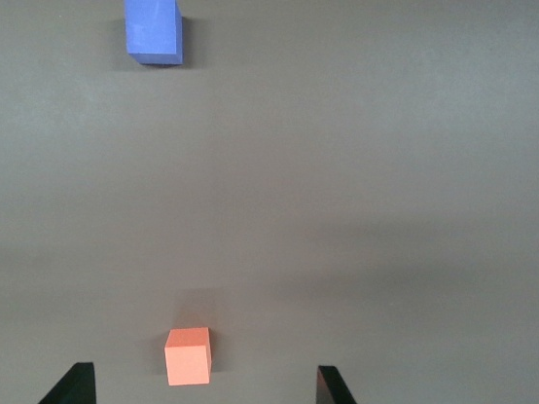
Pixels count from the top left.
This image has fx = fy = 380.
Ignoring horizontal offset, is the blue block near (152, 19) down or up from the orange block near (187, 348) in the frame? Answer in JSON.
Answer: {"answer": "up"}
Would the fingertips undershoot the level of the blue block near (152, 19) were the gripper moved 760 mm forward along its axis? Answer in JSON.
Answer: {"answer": false}
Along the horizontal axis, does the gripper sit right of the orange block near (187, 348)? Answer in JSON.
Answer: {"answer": true}
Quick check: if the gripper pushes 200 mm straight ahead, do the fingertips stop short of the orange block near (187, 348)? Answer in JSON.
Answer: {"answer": true}
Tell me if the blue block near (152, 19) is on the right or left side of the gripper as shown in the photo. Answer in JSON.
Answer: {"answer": "left"}
